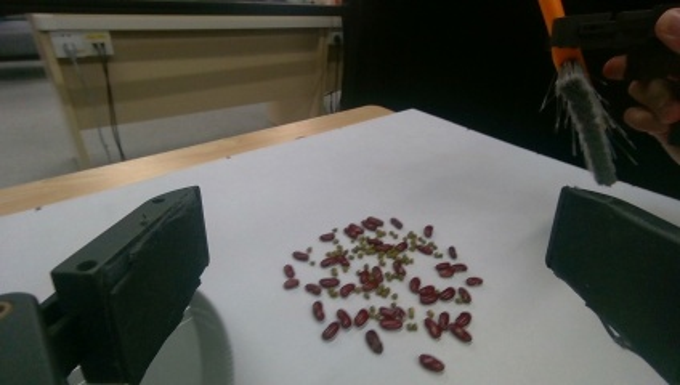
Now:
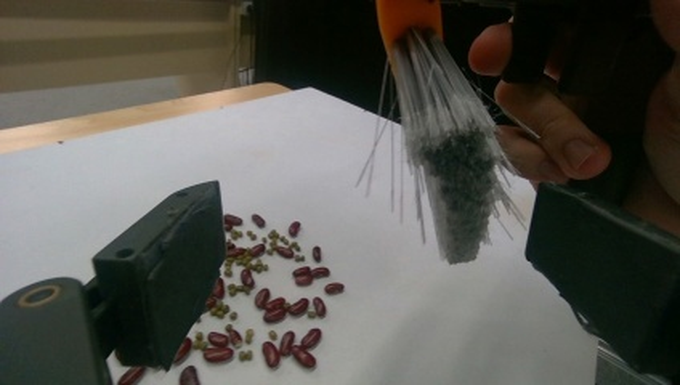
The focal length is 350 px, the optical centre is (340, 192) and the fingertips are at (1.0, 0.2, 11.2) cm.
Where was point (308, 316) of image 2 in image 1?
[456, 302]
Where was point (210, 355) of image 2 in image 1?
[385, 323]
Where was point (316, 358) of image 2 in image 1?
[471, 335]
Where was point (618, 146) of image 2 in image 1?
out of view
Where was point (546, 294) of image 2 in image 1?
out of view
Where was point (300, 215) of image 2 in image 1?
[432, 219]
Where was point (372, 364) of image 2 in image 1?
[521, 345]
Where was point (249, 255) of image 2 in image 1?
[396, 250]
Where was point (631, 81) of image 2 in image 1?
out of view
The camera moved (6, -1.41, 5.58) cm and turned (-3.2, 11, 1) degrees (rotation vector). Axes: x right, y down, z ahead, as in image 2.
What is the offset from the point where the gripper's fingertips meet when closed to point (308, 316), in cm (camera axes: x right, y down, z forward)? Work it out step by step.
In image 1: (456, 302)
Lens distortion: small
Corrected for the turn = (456, 302) rotated by (3.2, -11, -1) degrees = (385, 275)
Shift in x = 385 - 308 = 77 px
Pixels from centre = 385 - 340 = 45 px
Depth = (focal length × move right - pixels from centre × move ahead) / shift = (350 × 6 - 45 × 5.58) / 77 = (2100 - 251.1) / 77 = 1848.9 / 77 = 24.0 cm
Right of the camera = (x - centre x) × depth / focal length = (308 - 340) × 24.0 / 350 = -2.2 cm
Down from the camera = (y - centre y) × depth / focal length = (316 - 192) × 24.0 / 350 = 8.5 cm
Offset = (right, down, depth) - fingertips = (-2.2, 8.5, 24.0) - (1.0, 0.2, 11.2) = (-3.2, 8.3, 12.8) cm
Between the fingers? no
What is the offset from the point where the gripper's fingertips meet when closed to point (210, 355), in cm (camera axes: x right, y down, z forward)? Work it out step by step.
In image 1: (385, 323)
Lens distortion: small
Corrected for the turn = (385, 323) rotated by (3.2, -11, -1) degrees = (319, 300)
Shift in x = 319 - 210 = 109 px
Pixels from centre = 319 - 340 = -21 px
Depth = (focal length × move right - pixels from centre × move ahead) / shift = (350 × 6 - (-21) × 5.58) / 109 = (2100 - (-117.18)) / 109 = 2217.18 / 109 = 20.3 cm
Right of the camera = (x - centre x) × depth / focal length = (210 - 340) × 20.3 / 350 = -7.5 cm
Down from the camera = (y - centre y) × depth / focal length = (355 - 192) × 20.3 / 350 = 9.5 cm
Offset = (right, down, depth) - fingertips = (-7.5, 9.5, 20.3) - (1.0, 0.2, 11.2) = (-8.5, 9.3, 9.1) cm
Between the fingers? no
